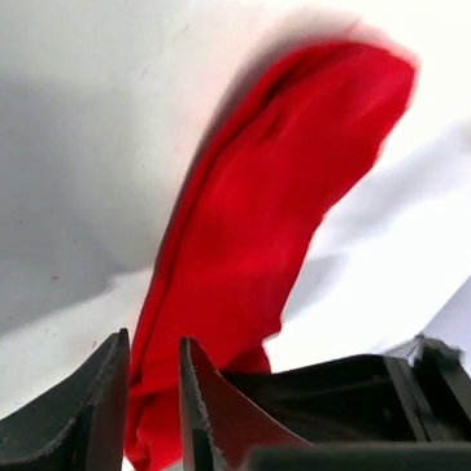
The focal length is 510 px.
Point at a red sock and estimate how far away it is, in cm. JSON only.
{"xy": [302, 138], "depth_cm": 16.2}
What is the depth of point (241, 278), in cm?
19.7
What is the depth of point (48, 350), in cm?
17.0
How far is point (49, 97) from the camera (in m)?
0.110
